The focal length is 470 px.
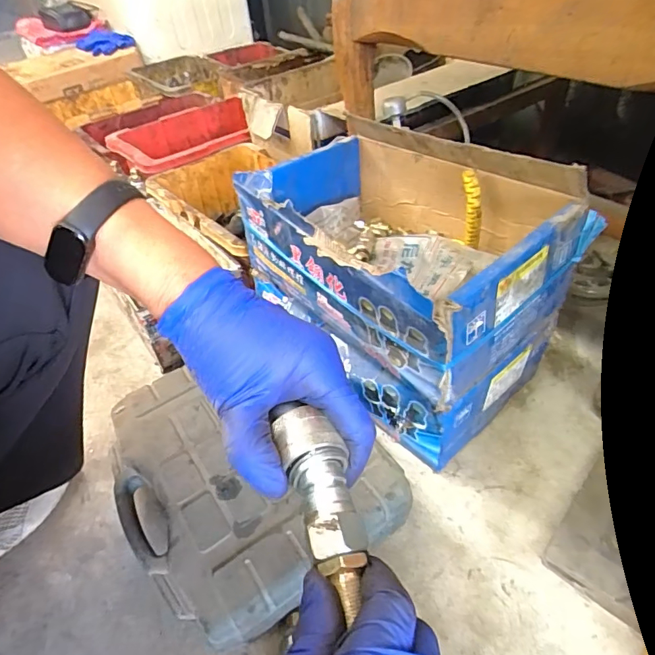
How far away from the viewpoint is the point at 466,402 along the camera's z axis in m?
0.487

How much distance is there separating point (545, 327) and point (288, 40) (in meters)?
1.371

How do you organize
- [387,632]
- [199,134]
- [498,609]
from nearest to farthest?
1. [387,632]
2. [498,609]
3. [199,134]

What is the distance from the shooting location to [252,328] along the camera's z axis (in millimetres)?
255

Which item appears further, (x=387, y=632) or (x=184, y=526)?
(x=184, y=526)

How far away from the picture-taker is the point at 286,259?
0.531 metres

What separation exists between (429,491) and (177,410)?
308mm

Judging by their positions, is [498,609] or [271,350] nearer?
[271,350]

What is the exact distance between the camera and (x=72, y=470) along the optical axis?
18.43 inches

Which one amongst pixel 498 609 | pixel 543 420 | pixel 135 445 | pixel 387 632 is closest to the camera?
pixel 387 632

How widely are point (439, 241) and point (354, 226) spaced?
0.441ft

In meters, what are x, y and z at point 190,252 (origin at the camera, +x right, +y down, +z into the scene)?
(-0.078, -0.043, 0.266)

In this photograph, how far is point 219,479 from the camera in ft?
1.591

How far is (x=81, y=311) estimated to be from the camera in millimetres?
344

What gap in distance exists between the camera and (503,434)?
577mm

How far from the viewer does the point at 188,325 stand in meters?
0.252

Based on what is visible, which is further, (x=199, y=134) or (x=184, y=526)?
(x=199, y=134)

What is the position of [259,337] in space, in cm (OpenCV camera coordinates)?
(-3.7, 0.5, 25.4)

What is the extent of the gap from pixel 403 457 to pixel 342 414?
13.83 inches

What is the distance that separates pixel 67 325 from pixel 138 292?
0.106 m

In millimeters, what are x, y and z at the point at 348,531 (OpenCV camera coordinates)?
(10, 96, 220)

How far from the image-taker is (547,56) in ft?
1.361

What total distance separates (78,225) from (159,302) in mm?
55
